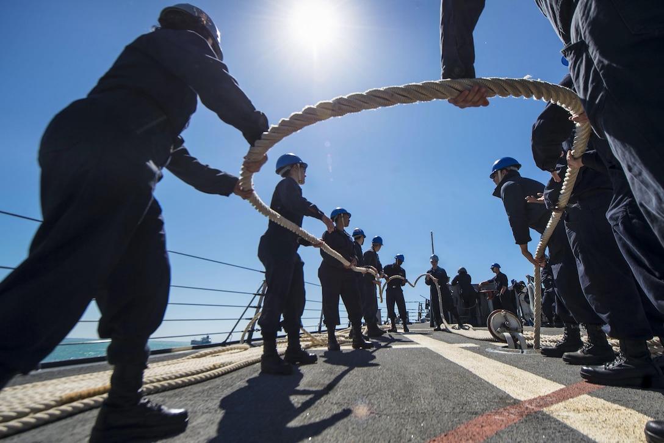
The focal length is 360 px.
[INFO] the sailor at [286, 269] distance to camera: 258.2 cm
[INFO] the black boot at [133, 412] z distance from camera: 125.5 cm
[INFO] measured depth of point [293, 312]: 281.0 cm
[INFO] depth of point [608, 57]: 89.8 cm
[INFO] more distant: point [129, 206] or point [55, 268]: point [129, 206]
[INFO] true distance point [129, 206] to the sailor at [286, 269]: 153.7 cm
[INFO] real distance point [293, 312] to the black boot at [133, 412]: 160.4 cm
